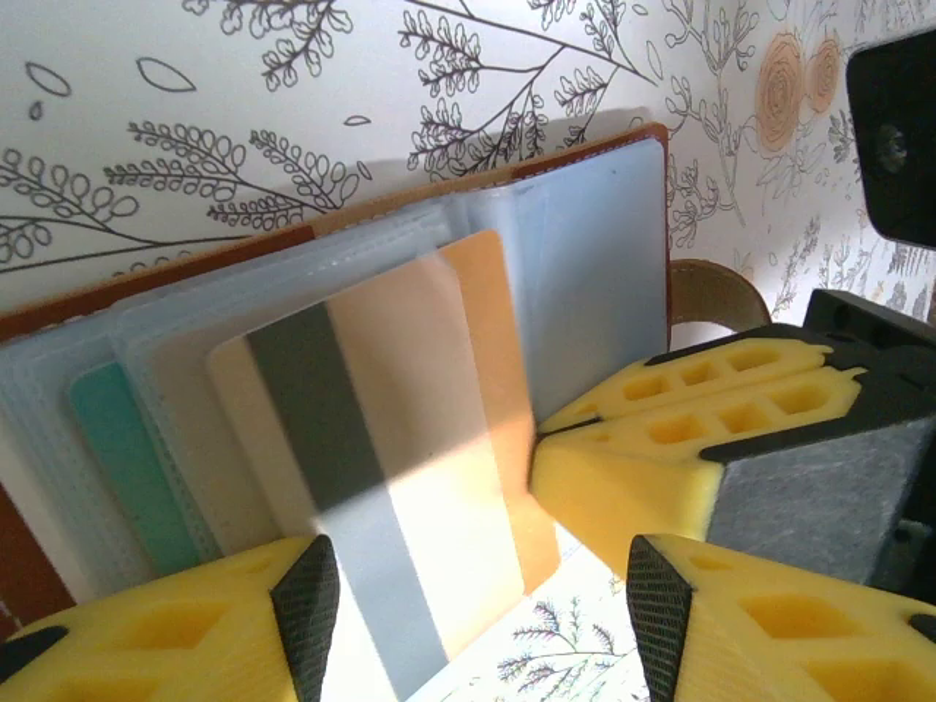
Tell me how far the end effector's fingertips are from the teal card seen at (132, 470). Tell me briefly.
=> Close to 5.4 centimetres.
